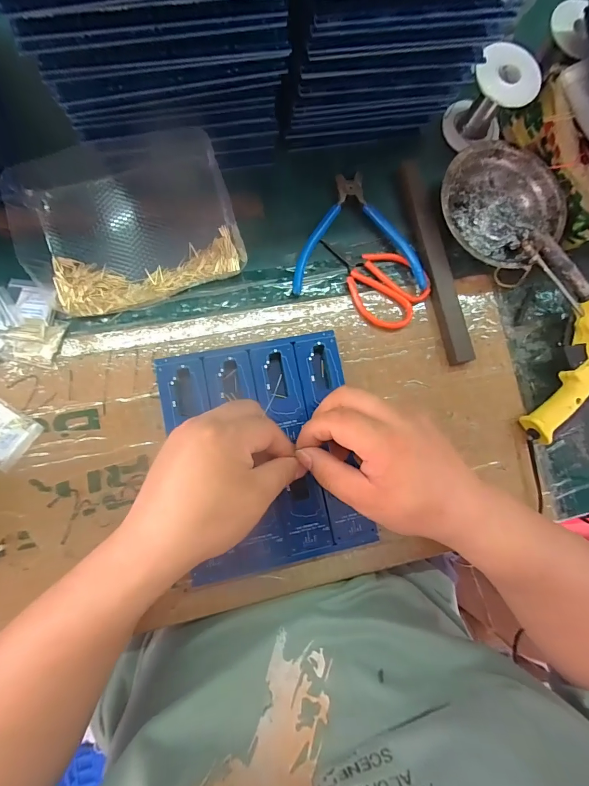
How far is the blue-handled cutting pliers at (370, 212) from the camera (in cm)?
37.7
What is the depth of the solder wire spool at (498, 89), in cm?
38.5
